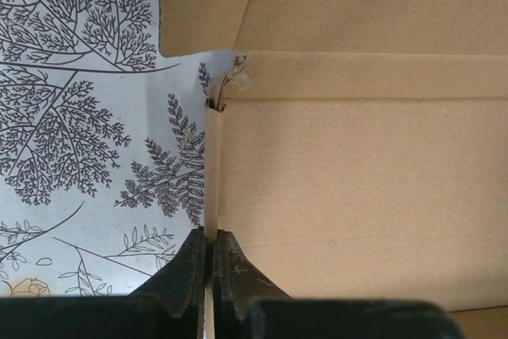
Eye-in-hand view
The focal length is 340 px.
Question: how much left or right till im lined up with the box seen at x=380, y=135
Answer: 7.8 centimeters right.

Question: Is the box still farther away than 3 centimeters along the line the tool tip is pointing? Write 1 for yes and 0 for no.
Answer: 1

